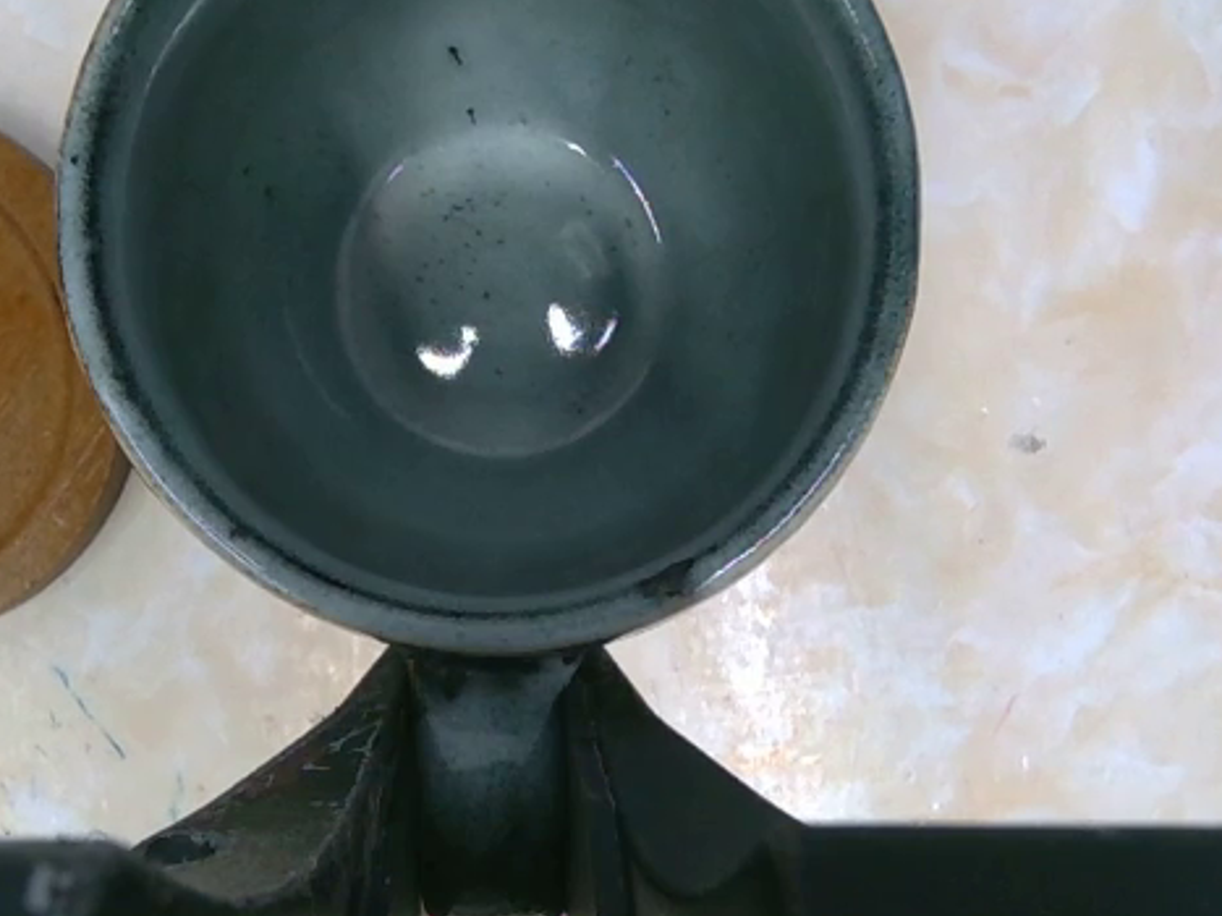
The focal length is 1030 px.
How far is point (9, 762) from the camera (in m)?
0.21
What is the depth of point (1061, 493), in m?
0.21
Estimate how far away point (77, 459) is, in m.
0.20
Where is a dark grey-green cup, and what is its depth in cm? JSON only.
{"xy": [490, 260], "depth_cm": 12.4}
